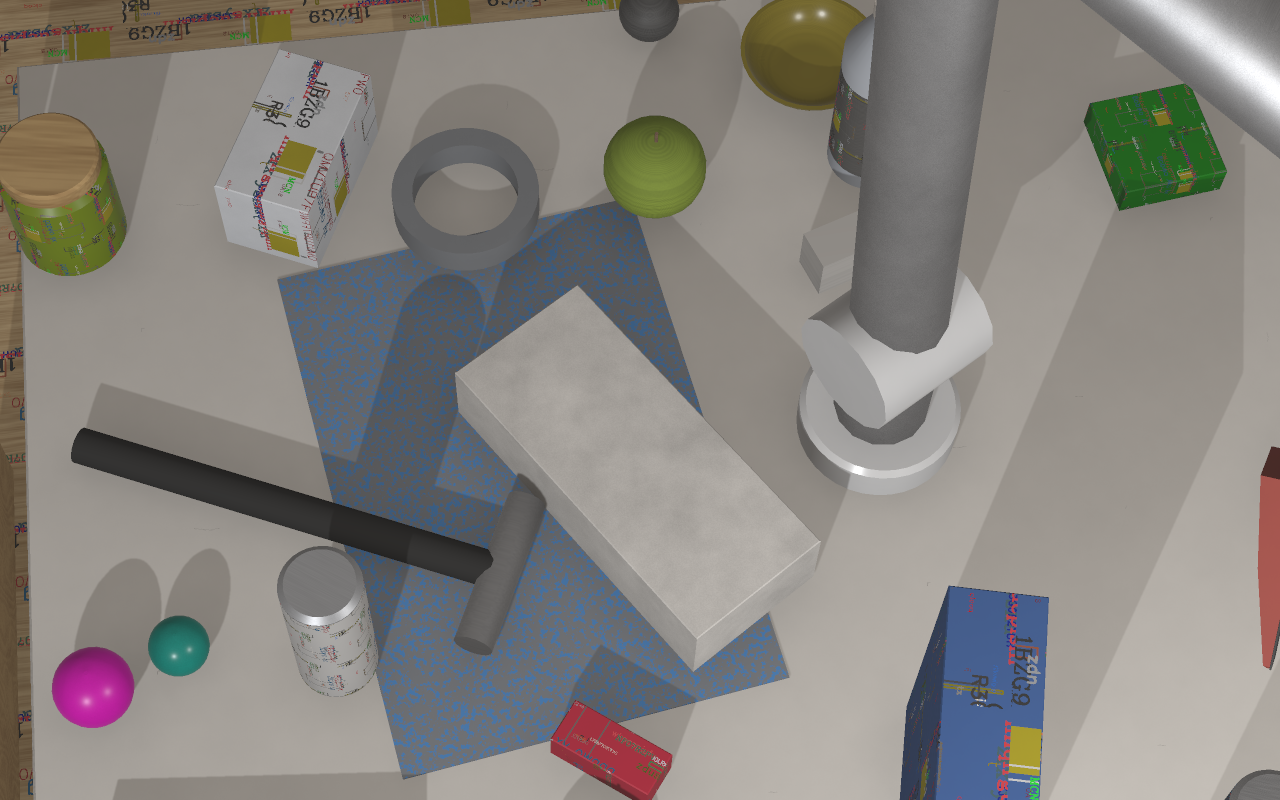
In camera coordinates, the ball seen at (178, 645) has a depth of 1.60 metres.
Of the box seen at (1154, 146) and point (1273, 601), nearest the camera position is point (1273, 601).
From the lens, point (958, 379) is about 1.74 metres away.
From the lens, point (180, 626) is about 1.60 metres away.
Looking through the camera, point (319, 555) is about 1.52 metres away.
The camera sees point (1148, 266) at a depth of 1.79 metres.
